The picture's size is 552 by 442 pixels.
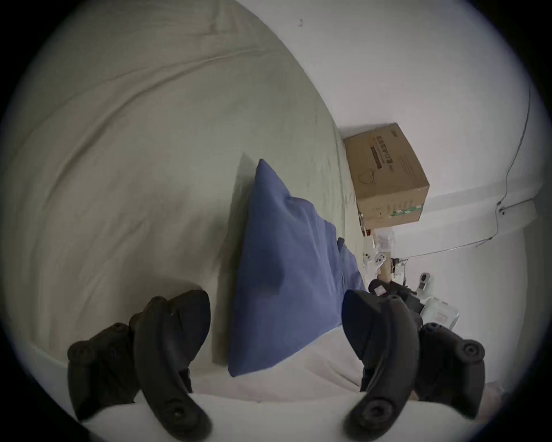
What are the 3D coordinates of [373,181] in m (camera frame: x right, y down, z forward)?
(0.611, -0.252, 0.896)

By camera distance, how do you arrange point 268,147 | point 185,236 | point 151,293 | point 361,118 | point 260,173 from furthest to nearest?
point 361,118 > point 268,147 > point 260,173 > point 185,236 > point 151,293

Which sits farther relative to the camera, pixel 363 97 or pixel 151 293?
pixel 363 97

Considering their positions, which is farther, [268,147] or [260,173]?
[268,147]

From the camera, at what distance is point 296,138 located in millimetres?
276

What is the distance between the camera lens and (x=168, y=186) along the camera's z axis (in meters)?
0.09

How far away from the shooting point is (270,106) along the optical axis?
0.22 m

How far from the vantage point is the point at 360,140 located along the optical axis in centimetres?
105.4

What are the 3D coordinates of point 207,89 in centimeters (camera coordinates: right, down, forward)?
(-6.9, -13.3, 12.0)

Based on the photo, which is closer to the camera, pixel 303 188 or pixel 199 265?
pixel 199 265

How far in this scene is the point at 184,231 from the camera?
0.311ft

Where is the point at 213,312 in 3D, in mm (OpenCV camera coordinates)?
(-45, 65, 99)

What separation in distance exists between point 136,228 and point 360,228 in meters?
0.96

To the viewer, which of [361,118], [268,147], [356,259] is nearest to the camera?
[268,147]

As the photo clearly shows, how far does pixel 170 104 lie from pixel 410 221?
1496mm

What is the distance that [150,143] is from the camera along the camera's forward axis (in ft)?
0.26

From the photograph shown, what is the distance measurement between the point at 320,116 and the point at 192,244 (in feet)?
2.24

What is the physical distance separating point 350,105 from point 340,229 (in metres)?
1.01

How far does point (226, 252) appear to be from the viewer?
12.0cm

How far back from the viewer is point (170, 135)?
3.56 inches

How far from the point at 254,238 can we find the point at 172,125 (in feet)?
0.35

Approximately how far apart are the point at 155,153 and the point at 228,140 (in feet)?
0.24

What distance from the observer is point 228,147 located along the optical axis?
13.7 cm
